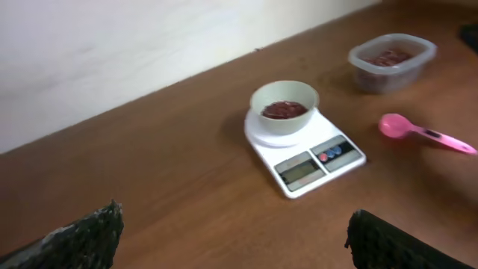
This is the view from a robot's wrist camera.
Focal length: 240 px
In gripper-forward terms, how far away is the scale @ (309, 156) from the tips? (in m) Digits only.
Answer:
0.292
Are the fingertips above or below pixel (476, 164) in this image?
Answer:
below
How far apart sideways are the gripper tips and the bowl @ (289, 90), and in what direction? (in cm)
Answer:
right by 10.0
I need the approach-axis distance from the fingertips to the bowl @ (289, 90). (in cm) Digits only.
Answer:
40.5
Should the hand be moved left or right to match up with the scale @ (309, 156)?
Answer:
right
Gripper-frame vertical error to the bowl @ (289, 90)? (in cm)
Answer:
down by 6.2
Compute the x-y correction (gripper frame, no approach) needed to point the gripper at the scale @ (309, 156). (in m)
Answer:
right by 0.122, down by 0.147
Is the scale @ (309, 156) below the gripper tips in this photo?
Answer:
no
